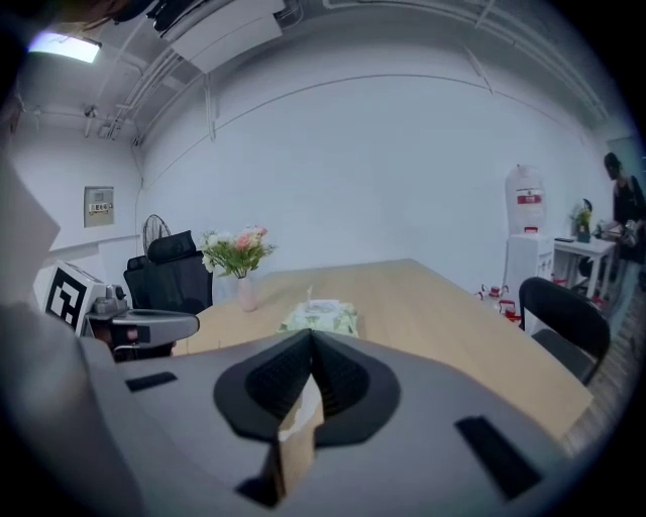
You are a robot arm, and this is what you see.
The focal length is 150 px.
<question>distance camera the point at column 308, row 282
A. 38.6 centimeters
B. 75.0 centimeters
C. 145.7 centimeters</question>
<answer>B. 75.0 centimeters</answer>
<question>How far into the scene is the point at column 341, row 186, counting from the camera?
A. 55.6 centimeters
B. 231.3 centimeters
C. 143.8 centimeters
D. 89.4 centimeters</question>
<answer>D. 89.4 centimeters</answer>
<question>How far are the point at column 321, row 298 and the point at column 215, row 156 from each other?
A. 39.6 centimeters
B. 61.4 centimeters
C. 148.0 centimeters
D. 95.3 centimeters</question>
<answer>C. 148.0 centimeters</answer>
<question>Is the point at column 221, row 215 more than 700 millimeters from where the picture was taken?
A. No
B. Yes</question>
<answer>B. Yes</answer>
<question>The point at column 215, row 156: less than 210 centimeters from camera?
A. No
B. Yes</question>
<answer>B. Yes</answer>
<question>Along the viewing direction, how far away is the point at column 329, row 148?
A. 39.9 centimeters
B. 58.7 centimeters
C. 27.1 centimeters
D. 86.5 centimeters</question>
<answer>D. 86.5 centimeters</answer>
